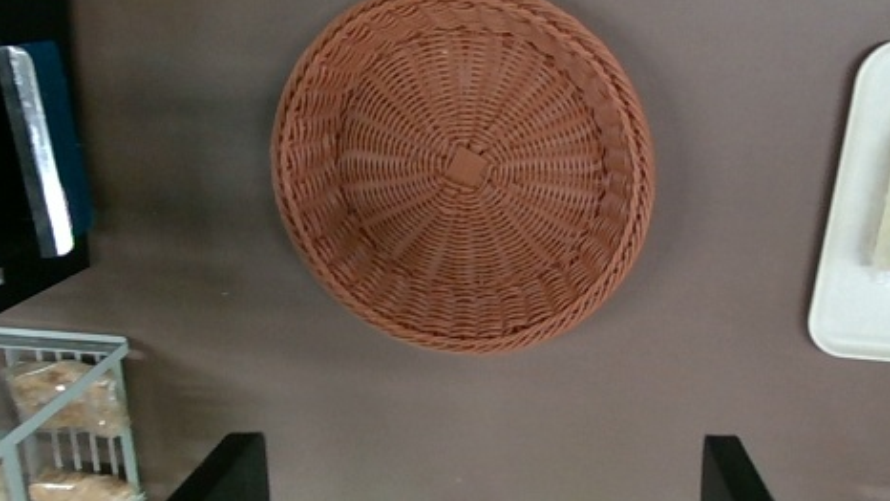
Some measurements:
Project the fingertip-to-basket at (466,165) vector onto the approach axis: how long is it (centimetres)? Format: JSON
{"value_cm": 44.4}
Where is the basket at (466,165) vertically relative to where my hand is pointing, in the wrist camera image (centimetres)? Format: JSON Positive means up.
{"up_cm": 1.4}
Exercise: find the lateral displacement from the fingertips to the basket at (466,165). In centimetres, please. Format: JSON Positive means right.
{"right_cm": -4.9}
